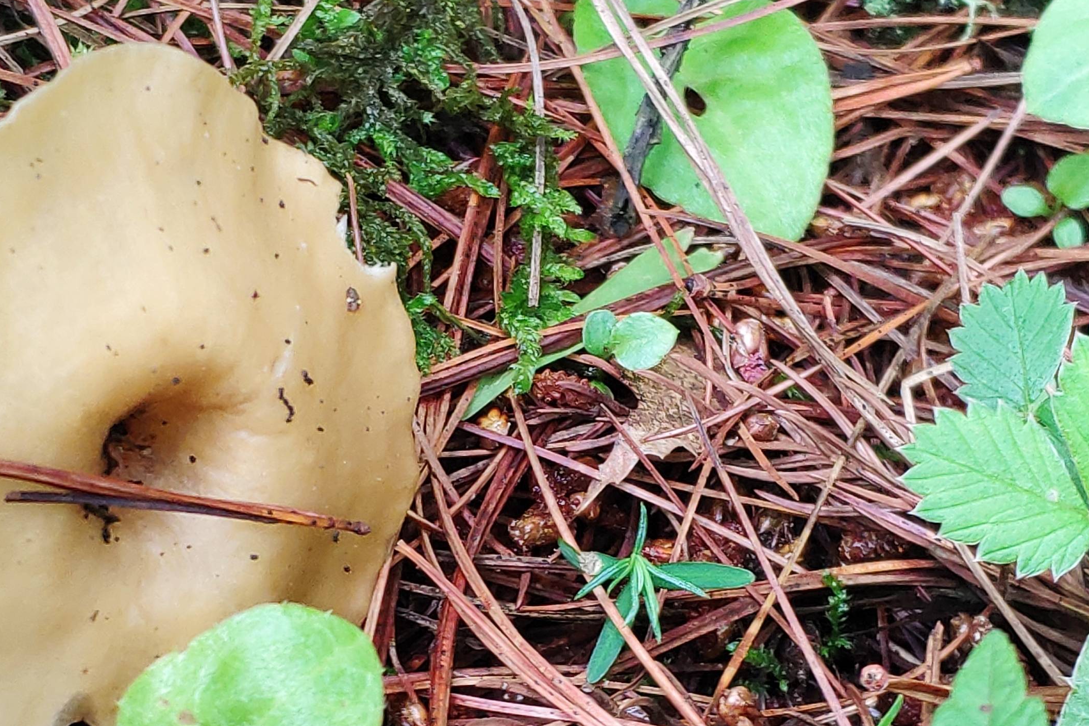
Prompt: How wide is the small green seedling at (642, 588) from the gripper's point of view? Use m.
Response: 0.02m

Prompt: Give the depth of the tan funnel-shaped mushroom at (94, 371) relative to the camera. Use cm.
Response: 14cm

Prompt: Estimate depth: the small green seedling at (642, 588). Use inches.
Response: 7in

